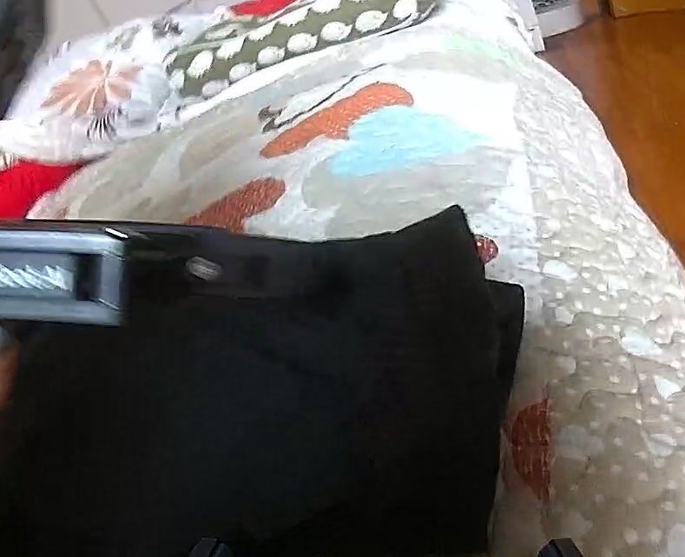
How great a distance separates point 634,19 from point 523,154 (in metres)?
2.543

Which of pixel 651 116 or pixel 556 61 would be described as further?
pixel 556 61

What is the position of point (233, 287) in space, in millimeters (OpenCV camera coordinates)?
(-31, 2, 149)

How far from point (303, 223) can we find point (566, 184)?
146mm

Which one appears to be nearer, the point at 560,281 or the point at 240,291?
the point at 240,291

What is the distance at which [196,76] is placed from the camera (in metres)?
0.760

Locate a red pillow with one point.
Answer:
(22,191)

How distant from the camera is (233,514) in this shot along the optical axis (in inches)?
5.41

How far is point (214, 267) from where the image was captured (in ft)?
0.469

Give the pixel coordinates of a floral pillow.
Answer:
[100, 87]

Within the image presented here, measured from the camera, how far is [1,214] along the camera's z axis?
2.815 ft

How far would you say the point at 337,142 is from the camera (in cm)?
35.4

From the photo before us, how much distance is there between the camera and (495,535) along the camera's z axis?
0.388 ft

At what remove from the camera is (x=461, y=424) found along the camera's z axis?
0.133 meters

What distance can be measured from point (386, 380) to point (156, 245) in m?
0.073

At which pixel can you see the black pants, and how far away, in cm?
(265,408), 16.1 cm

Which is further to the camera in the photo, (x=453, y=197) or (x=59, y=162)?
(x=59, y=162)

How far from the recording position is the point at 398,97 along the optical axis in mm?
375

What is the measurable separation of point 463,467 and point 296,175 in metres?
0.254

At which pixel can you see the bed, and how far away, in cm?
(655, 365), 16.8 cm

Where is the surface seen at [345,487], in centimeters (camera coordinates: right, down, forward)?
(0.0, 5.4, 13.1)
